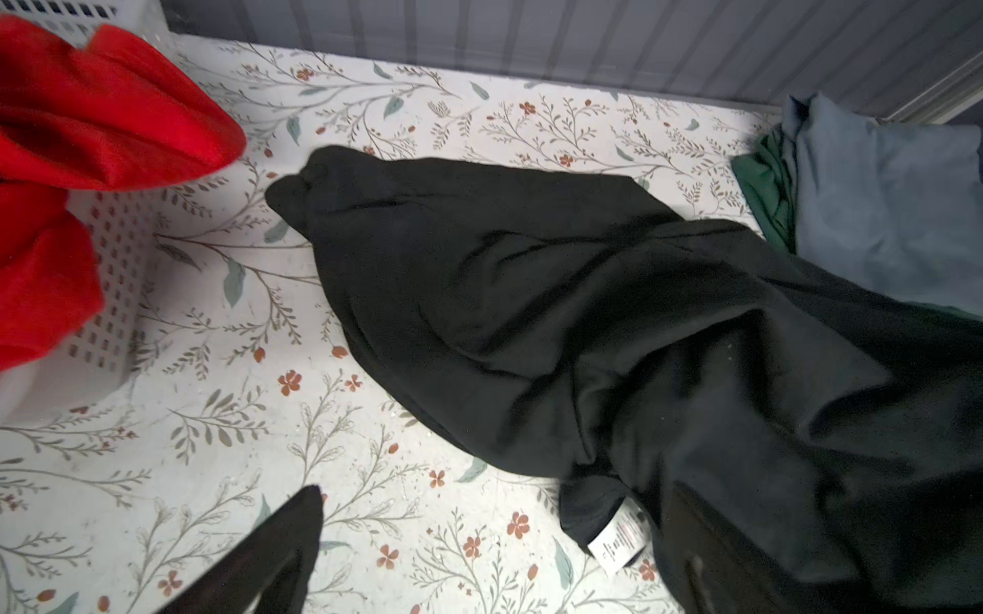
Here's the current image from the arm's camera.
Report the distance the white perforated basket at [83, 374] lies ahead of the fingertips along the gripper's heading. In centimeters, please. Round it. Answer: 11
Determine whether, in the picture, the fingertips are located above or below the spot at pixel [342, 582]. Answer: above
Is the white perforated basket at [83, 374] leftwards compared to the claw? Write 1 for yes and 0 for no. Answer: 1
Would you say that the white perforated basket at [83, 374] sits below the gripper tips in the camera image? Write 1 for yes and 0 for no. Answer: 0
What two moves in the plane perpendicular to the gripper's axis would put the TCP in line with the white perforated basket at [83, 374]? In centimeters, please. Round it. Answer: 24 left; 4 down
